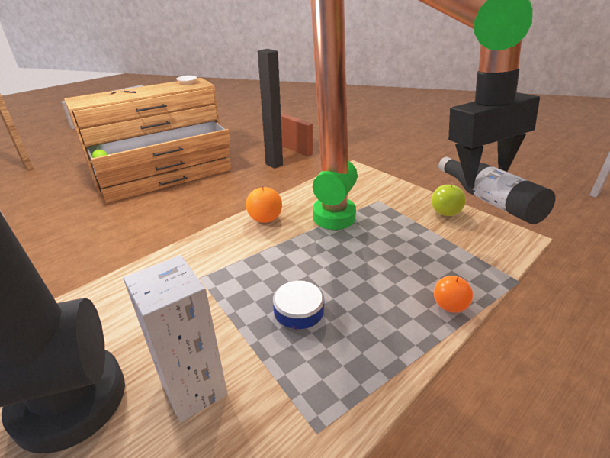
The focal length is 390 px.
Judge whether the can at pixel (298, 304) lies more than 16 in away from the camera.
[A] No
[B] Yes
[B]
Order the box at pixel (178, 334) and the bottle at pixel (505, 191) by distance to the camera: which is closest?
[A] the bottle
[B] the box
[B]
Verify: pixel (324, 237) has smaller depth from the camera than pixel (208, 288).
[A] No
[B] Yes
[A]
What's the z-distance of pixel (307, 127) from the camera?
[A] 61.6 in
[B] 98.6 in
[B]
